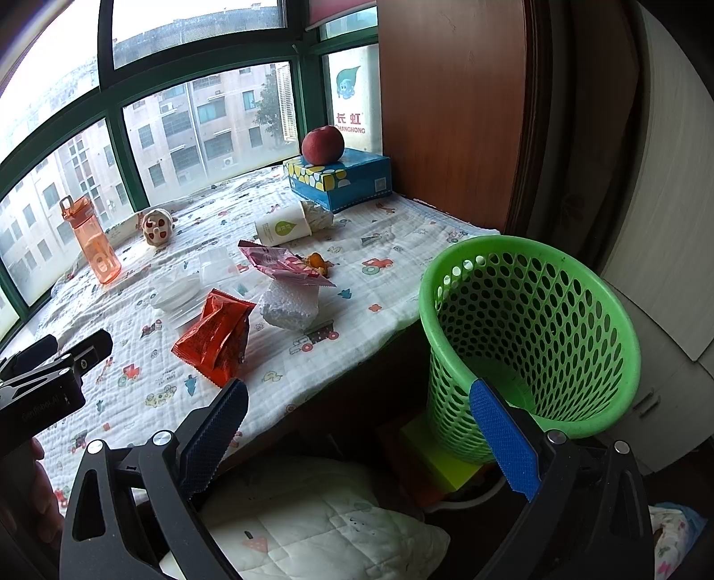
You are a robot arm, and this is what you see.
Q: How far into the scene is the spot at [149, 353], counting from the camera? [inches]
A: 11.5 inches.
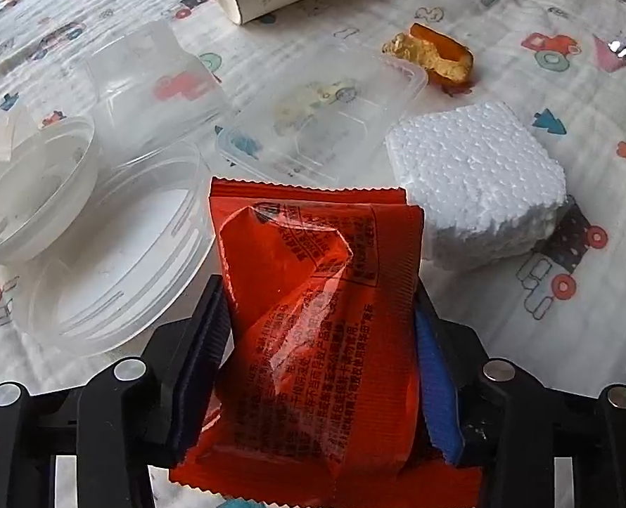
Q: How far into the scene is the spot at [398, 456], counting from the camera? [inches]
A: 3.9 inches.
